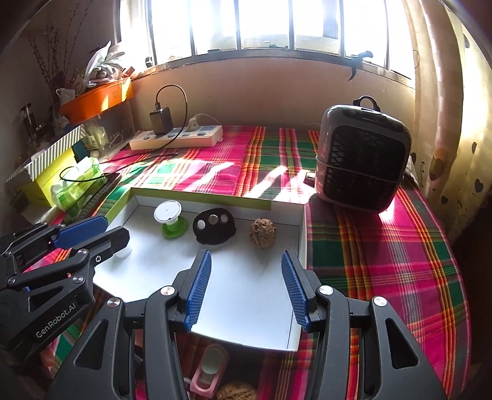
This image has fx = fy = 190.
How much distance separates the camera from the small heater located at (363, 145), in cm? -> 16.8
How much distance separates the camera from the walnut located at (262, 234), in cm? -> 18.3
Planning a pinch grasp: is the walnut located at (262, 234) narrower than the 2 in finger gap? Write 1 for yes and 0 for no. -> 1
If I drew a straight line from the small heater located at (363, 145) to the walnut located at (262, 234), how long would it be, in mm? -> 146
